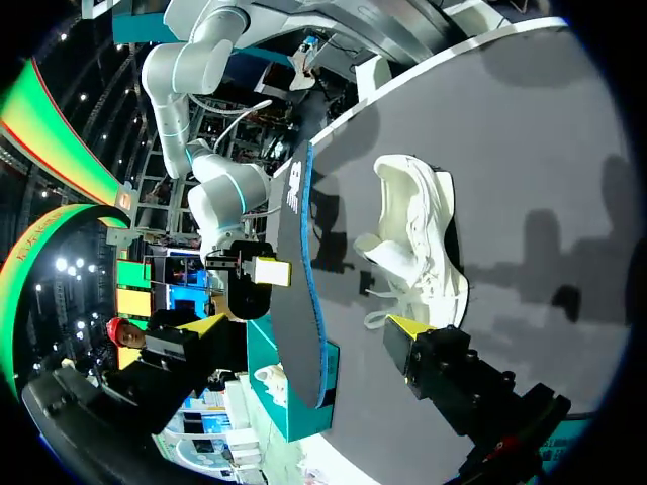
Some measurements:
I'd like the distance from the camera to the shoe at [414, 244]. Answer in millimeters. 220
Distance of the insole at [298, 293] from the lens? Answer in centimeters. 17.5
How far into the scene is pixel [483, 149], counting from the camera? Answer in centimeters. 22.6
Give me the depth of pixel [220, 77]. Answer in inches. 12.9
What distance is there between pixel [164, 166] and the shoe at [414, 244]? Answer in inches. 97.7
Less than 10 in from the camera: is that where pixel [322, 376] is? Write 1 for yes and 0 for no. 1
